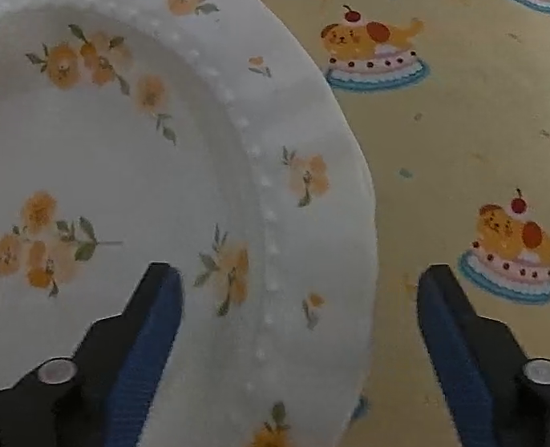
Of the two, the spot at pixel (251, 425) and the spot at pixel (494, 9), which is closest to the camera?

spot at pixel (251, 425)

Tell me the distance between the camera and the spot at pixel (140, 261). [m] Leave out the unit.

0.144

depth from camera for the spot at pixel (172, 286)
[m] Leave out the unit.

0.114

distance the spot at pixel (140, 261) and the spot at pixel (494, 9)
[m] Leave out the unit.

0.160

